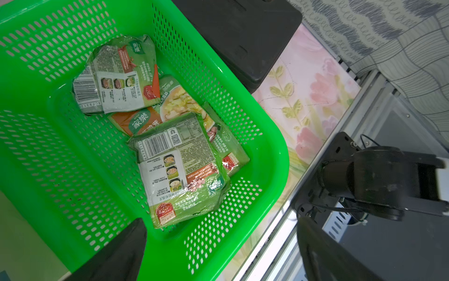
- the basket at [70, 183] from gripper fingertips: 216 millimeters.
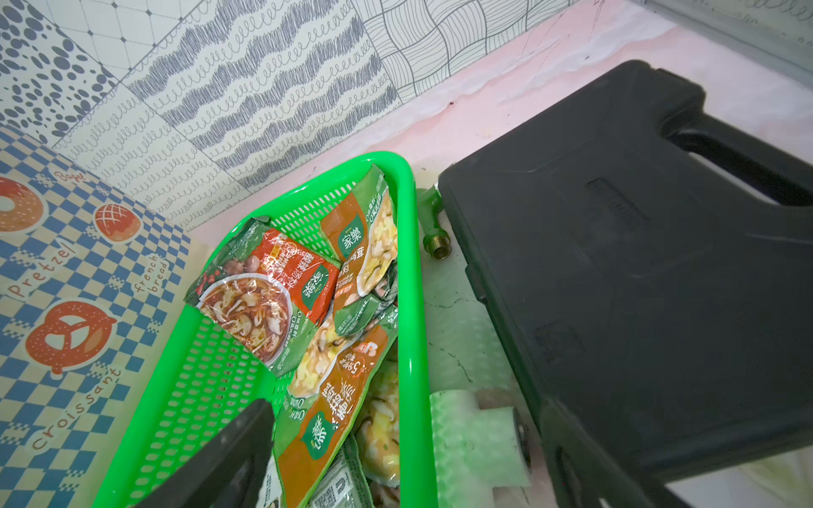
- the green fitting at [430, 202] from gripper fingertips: 246 millimeters.
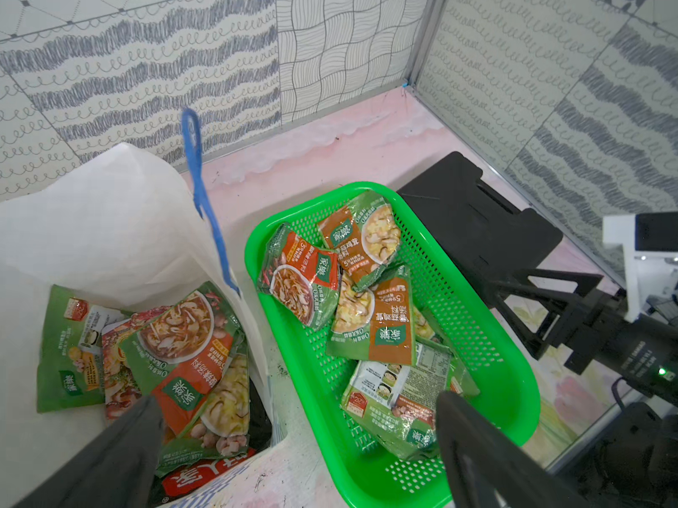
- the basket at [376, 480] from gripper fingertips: 324 millimeters.
